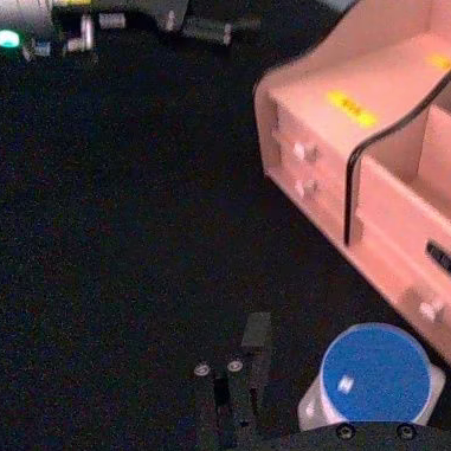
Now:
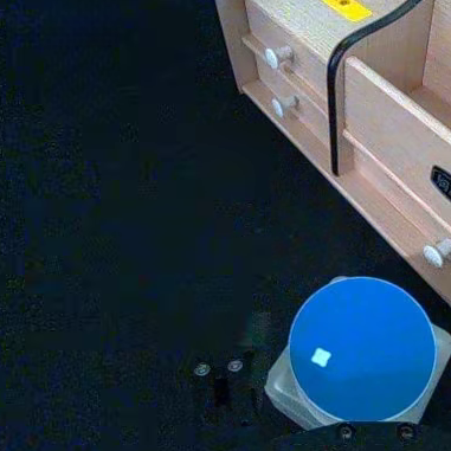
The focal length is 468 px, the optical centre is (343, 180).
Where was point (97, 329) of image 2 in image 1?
[152, 369]
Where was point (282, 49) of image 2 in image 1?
[307, 144]
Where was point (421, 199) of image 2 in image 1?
[418, 266]
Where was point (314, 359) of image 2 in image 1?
[341, 384]
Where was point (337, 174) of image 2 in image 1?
[348, 244]
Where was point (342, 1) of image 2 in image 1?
[356, 110]
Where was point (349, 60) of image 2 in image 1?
[365, 158]
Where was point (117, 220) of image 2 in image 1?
[165, 279]
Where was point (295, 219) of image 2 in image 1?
[313, 281]
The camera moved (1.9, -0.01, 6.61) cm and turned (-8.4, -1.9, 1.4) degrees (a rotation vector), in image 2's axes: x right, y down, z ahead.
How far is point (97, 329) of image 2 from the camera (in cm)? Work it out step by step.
Same point in image 1: (152, 369)
Lens distortion: small
With the camera's turn undone = (152, 369) rotated by (8.4, 1.9, -1.4) degrees = (182, 295)
Shift in x = 182 - 97 = 85 px
Pixels from centre = 182 - 343 = -161 px
Depth = (focal length * move right - pixels from centre * move ahead) / shift = (468 * 1.9 - (-161) * 6.61) / 85 = (889.2 - (-1064.21)) / 85 = 1953.41 / 85 = 23.0 cm
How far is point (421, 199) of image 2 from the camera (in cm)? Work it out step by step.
Same point in image 1: (418, 266)
Lens distortion: small
With the camera's turn undone = (418, 266) rotated by (8.4, 1.9, -1.4) degrees = (434, 195)
Shift in x = 434 - 421 = 13 px
Pixels from centre = 434 - 343 = 91 px
Depth = (focal length * move right - pixels from centre * move ahead) / shift = (468 * 1.9 - 91 * 6.61) / 13 = (889.2 - 601.51) / 13 = 287.69 / 13 = 22.1 cm
